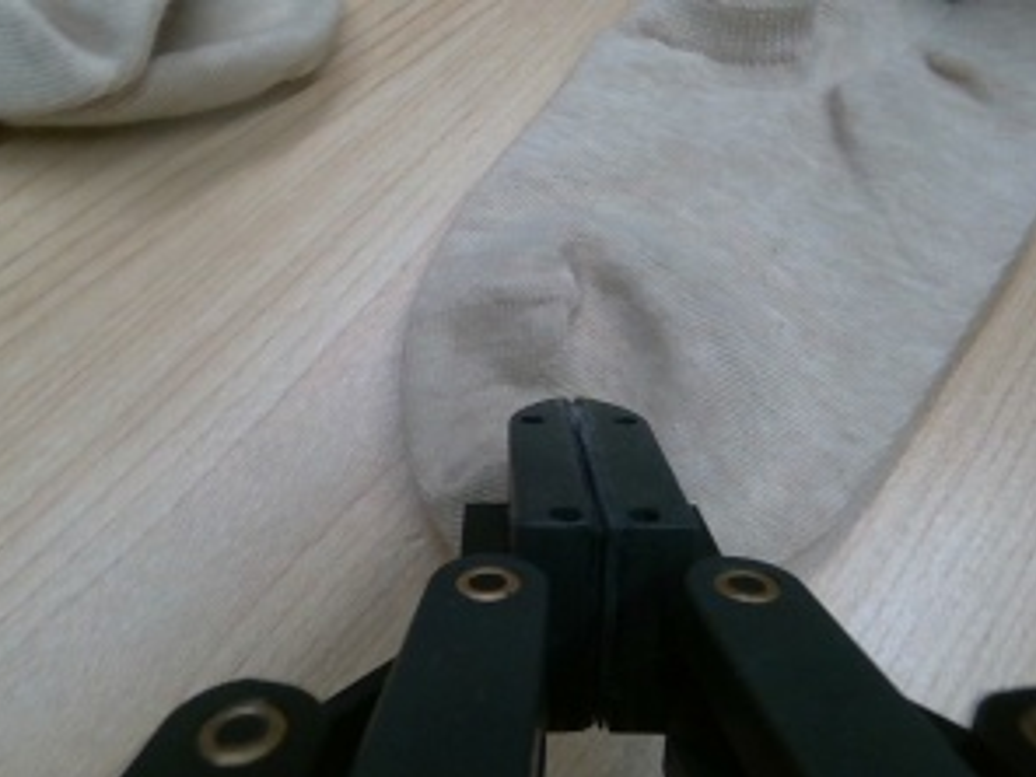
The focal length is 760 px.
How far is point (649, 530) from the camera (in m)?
0.072
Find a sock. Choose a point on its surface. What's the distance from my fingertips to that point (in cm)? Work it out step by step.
Where the fingertips would meet: at (566, 464), depth ≈ 11.2 cm
Sock: at (722, 260), depth ≈ 12.4 cm
Forward = object depth − fingertip depth = 12.4 − 11.2 = 1.2 cm
Right of the fingertips ≈ 2.7 cm
Down from the fingertips ≈ -3.3 cm
Straight-line distance = √(forward² + right² + down²) = √(1.2² + 2.7² + (-3.3)²) = 4.4 cm
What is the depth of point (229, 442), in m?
0.115
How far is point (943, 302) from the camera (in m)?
0.137
